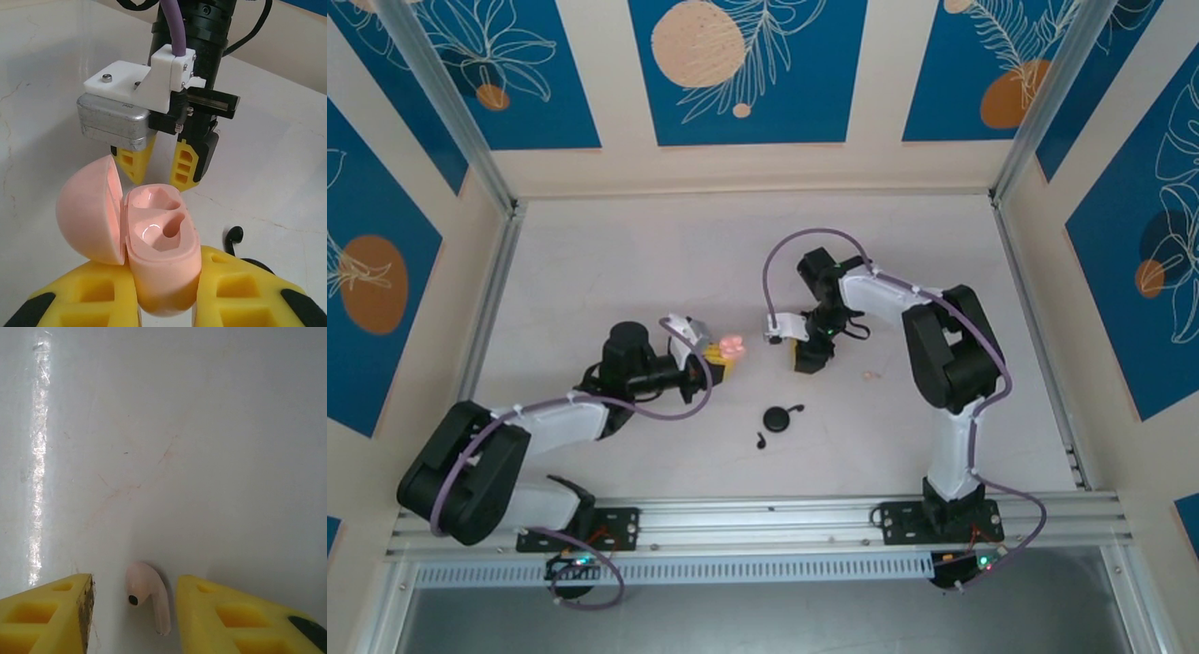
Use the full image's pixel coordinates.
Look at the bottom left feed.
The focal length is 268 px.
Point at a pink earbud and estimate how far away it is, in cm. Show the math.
Position in the image: (146, 582)
Opposite edges: (129, 602), (168, 595)
Size in pixels = sqrt((168 - 129)**2 + (602 - 595)**2) = 40 px
Actual size ~ 1.7 cm
Depth = focal length * actual size / size in pixels = 268 * 1.7 / 40 = 11.4 cm
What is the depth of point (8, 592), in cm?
12.4
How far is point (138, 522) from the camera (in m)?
0.112
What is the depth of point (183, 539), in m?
0.109
